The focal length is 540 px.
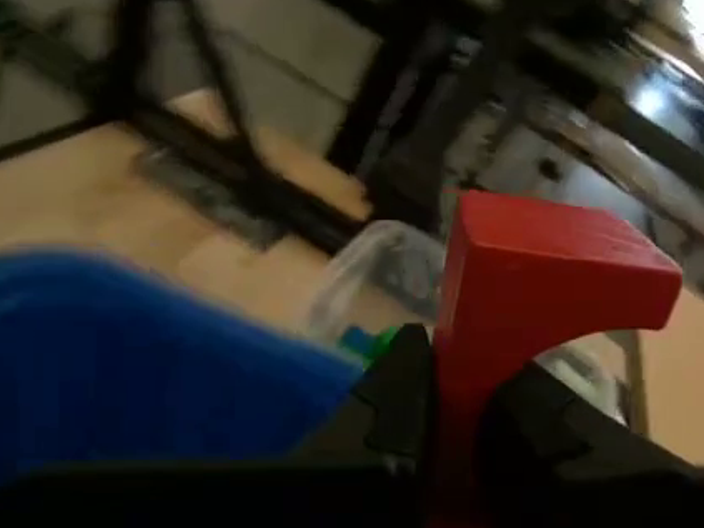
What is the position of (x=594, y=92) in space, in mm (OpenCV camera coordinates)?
(401, -283, 849)

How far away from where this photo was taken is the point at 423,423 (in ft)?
0.215

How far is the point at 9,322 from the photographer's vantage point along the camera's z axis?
245mm

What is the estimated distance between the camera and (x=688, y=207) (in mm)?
2328

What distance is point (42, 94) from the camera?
695 millimetres

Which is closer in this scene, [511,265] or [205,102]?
[511,265]

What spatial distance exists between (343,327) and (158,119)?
0.365m

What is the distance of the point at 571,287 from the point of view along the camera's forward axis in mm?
73

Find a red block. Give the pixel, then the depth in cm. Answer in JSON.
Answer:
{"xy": [531, 310], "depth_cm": 7.5}

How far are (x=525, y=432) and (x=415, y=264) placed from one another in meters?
0.554

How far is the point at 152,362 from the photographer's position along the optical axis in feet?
0.885

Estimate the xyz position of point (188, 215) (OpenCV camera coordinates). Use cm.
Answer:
(-18.0, -5.4, 61.5)

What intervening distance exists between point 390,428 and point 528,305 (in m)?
0.027

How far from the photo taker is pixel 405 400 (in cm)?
7.2

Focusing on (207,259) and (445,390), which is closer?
(445,390)

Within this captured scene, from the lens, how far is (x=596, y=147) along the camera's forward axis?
2.370m

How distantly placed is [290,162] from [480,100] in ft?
1.020

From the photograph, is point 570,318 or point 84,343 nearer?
point 570,318
